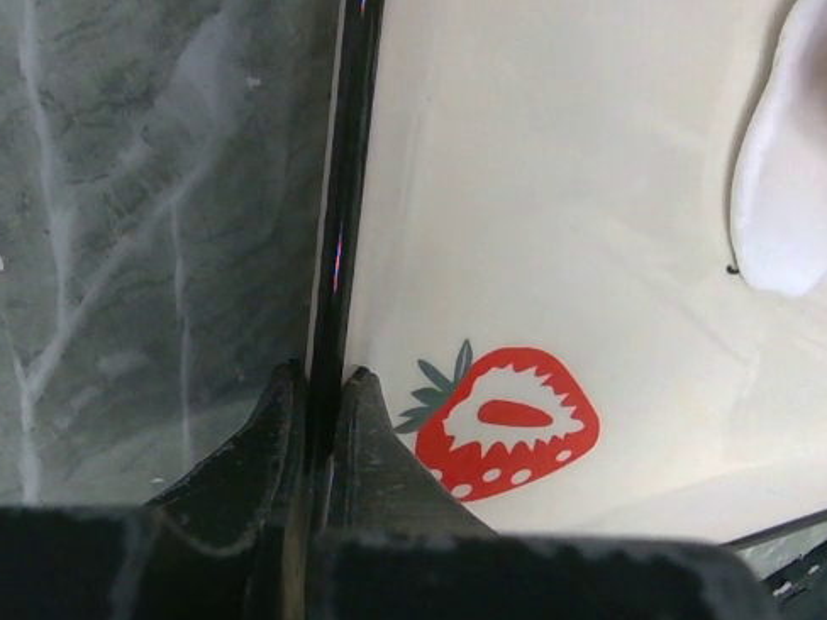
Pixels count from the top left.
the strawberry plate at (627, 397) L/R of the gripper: right
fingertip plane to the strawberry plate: 2.6 centimetres
